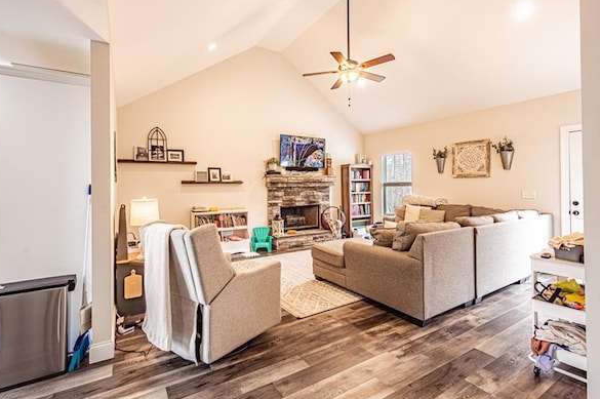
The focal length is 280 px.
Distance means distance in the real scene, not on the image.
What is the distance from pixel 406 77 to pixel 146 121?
4.76 meters

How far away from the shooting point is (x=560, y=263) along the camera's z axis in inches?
76.4

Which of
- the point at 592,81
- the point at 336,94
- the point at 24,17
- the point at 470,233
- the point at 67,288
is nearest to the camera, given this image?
the point at 592,81

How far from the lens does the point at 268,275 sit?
2389mm

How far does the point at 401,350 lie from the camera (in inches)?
89.4

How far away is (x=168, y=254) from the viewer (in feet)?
6.74

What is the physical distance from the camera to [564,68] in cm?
390

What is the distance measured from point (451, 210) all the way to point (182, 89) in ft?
17.6

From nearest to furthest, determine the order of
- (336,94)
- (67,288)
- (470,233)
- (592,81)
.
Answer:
(592,81)
(67,288)
(470,233)
(336,94)

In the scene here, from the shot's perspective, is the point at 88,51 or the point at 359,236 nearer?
the point at 88,51

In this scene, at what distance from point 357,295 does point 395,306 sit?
2.03 feet

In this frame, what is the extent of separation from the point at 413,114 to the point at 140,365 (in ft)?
20.4

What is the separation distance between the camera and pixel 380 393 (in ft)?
5.93

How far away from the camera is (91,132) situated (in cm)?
205

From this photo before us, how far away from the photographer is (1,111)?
2223 millimetres

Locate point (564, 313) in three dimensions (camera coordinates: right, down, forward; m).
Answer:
(1.78, 0.76, 1.94)

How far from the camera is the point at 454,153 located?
5.65 m

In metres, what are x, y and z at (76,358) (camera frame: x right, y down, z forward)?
(-1.64, 1.16, 2.07)

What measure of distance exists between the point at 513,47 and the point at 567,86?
1106 mm

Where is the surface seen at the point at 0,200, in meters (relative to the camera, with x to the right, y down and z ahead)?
(-2.45, 0.01, 2.26)

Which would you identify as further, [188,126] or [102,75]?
[188,126]

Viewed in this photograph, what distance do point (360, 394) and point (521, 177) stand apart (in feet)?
15.5

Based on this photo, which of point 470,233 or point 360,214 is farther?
point 360,214
